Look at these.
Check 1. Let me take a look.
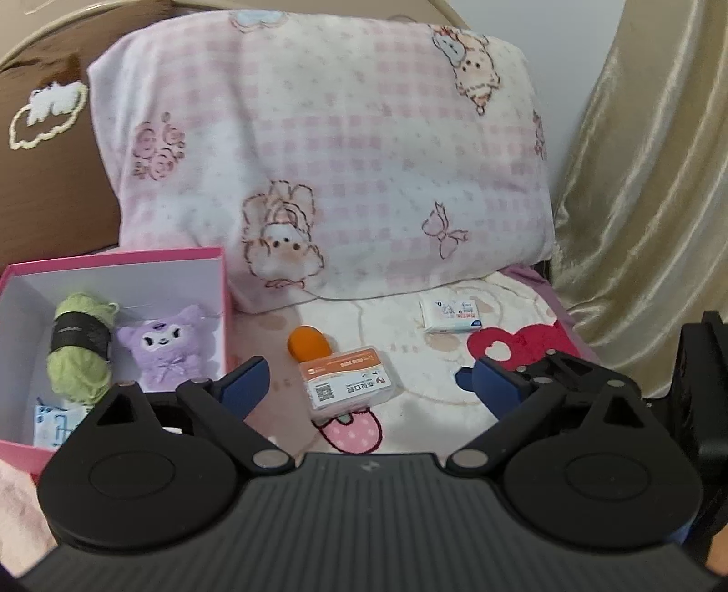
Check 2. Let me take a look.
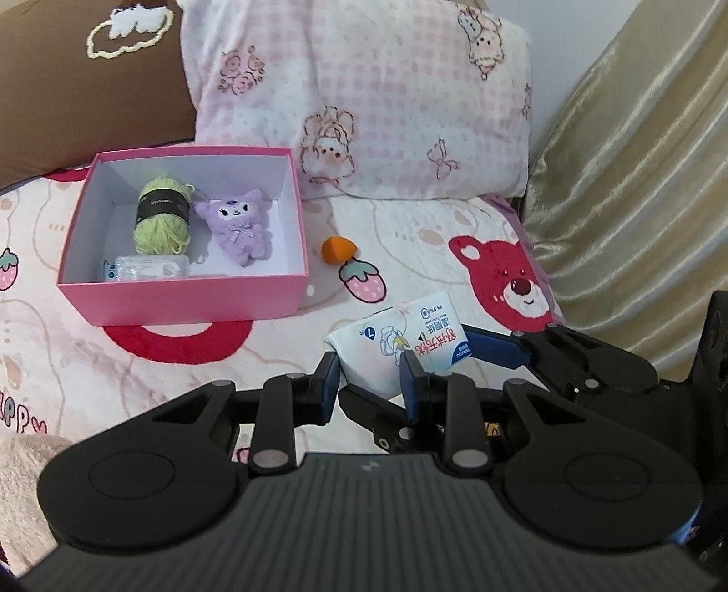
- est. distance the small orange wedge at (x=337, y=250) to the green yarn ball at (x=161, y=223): 24 cm
